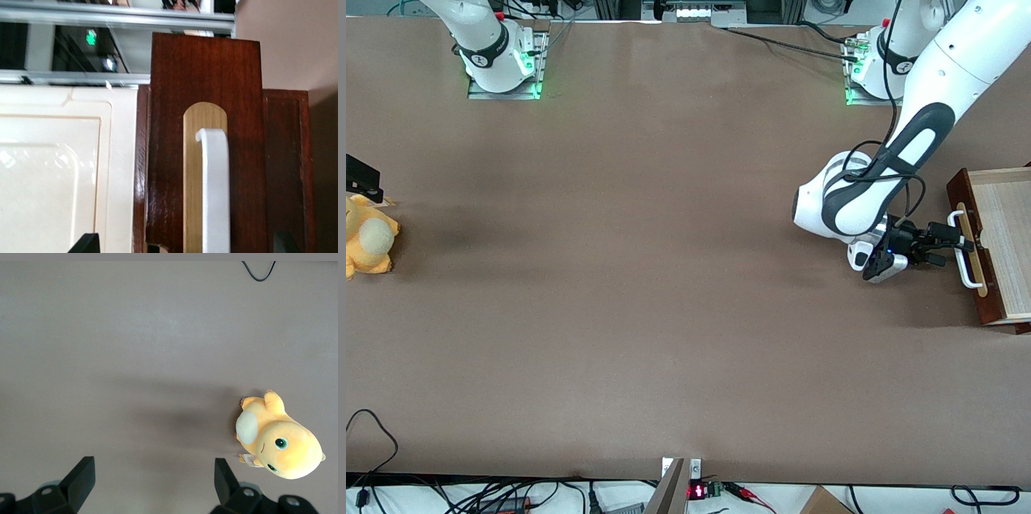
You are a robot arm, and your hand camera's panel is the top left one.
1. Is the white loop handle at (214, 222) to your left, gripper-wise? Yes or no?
no
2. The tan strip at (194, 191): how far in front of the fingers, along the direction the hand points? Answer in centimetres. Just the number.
2.4
